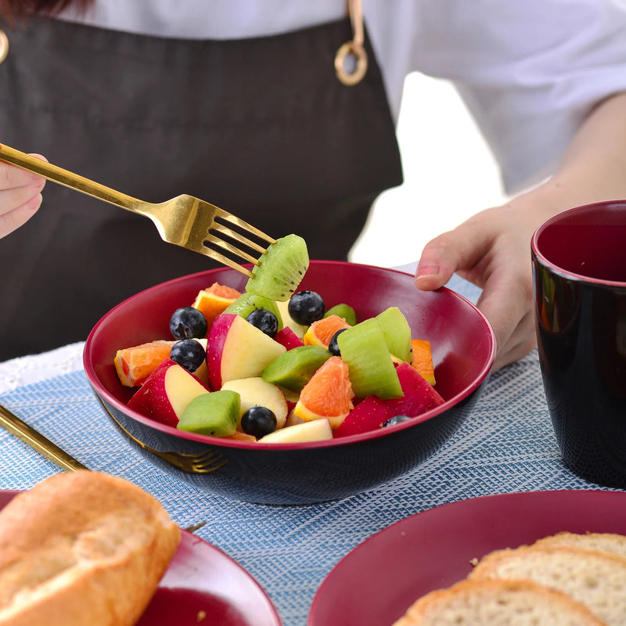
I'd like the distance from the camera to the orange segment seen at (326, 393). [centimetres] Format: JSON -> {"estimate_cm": 51.3}
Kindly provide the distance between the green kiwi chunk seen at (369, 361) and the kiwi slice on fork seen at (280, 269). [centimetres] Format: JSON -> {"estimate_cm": 8.6}
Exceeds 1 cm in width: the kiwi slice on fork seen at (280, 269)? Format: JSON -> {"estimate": true}
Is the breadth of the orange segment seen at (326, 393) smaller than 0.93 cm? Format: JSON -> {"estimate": false}
